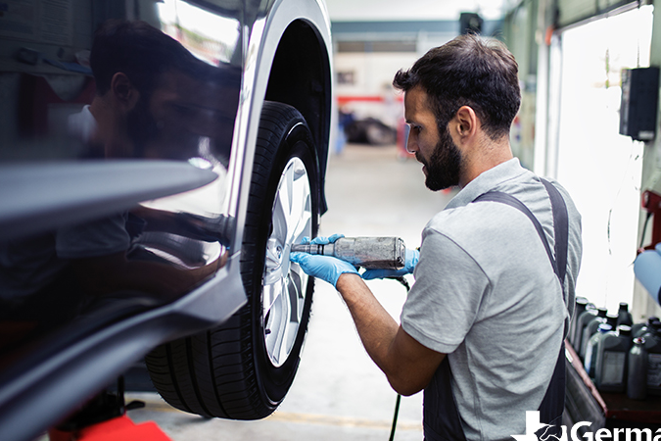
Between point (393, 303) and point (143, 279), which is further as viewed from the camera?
point (393, 303)

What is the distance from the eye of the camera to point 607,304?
159 inches

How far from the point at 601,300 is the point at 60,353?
169 inches

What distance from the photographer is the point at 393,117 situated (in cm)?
1639

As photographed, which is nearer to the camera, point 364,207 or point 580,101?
point 580,101

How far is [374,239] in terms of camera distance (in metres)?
1.60

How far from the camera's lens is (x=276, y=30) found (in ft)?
3.63

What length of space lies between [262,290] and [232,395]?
22cm

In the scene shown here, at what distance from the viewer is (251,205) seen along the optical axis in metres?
1.10

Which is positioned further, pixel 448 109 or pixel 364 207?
pixel 364 207

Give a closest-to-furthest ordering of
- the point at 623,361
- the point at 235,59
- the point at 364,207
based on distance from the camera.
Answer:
the point at 235,59 → the point at 623,361 → the point at 364,207

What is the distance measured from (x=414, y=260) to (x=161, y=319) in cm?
121

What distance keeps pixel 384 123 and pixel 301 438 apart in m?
14.2

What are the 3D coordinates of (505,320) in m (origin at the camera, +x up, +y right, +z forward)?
(-0.22, 0.38, 1.28)

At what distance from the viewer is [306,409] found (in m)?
3.02

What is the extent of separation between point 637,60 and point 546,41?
335 centimetres

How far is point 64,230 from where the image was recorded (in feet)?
1.96

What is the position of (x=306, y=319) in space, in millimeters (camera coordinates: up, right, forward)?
(-302, -75, 1773)

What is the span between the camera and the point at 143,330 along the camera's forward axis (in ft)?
2.36

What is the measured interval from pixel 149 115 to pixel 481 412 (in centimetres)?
102

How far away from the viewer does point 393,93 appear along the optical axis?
53.7 ft

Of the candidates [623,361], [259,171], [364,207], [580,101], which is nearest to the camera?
[259,171]

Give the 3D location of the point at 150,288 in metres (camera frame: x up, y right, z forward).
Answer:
(-0.09, -0.24, 0.76)
